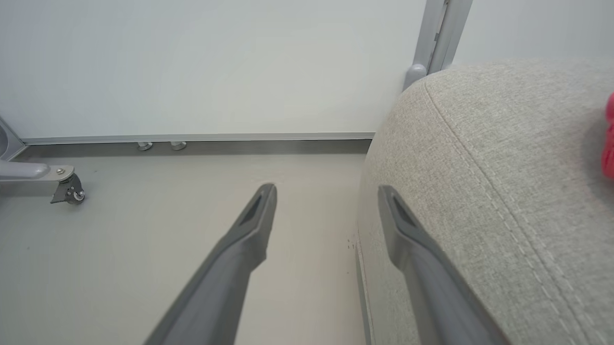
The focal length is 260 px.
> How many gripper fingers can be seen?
Two gripper fingers can be seen.
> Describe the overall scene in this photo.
Two dark gripper fingers reach into view above a plain, pale grey floor. A rounded piece covered in light grey fabric fills the right side, with a bit of something red at its edge. A large white panel stands across the back, and a metal leg with a caster wheel is on the left.
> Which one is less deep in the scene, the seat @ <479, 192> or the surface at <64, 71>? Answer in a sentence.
Between the surface at <64, 71> and the seat @ <479, 192>, the nearer to the camera turns out to be the seat @ <479, 192>.
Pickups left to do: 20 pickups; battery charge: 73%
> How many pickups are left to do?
There are 20 pickups left to do.
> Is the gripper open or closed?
It is open.
